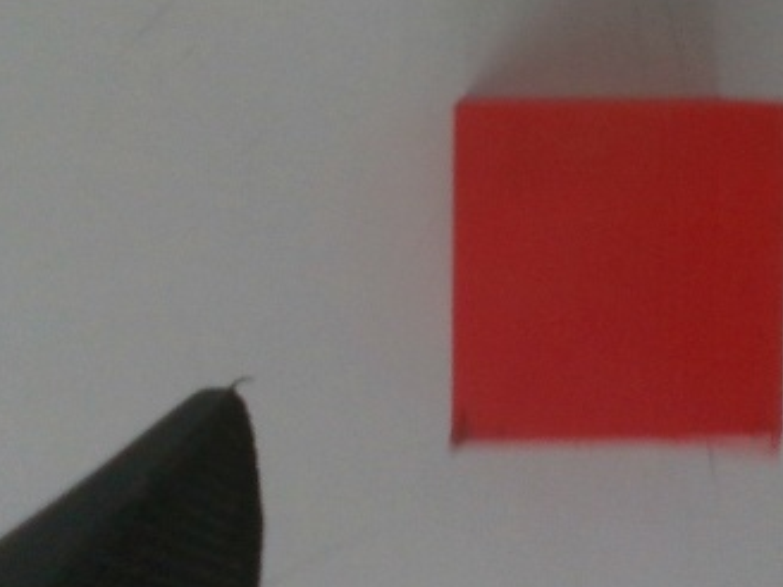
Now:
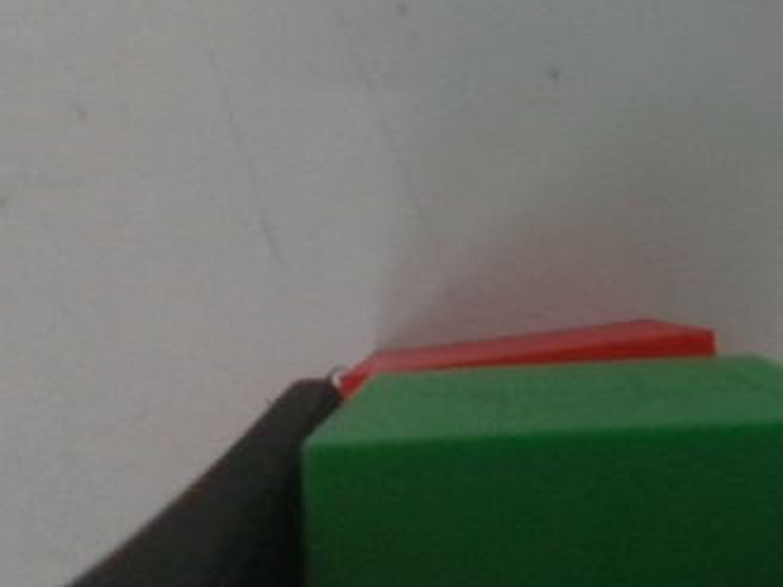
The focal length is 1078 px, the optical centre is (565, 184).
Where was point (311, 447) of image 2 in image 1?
on the gripper
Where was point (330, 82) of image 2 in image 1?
out of view
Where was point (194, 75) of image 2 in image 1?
out of view
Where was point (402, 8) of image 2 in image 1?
out of view
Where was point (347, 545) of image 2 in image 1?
on the gripper
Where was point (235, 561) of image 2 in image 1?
on the gripper
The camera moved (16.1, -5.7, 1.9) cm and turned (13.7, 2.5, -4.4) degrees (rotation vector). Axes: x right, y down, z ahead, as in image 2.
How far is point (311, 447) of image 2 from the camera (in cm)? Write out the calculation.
Same point in image 1: it moves with the camera, so can't triangulate
Estimated depth: about 8.8 cm
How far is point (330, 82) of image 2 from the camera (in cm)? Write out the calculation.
Same point in image 1: out of view, so can't triangulate
Estimated depth: about 19.0 cm
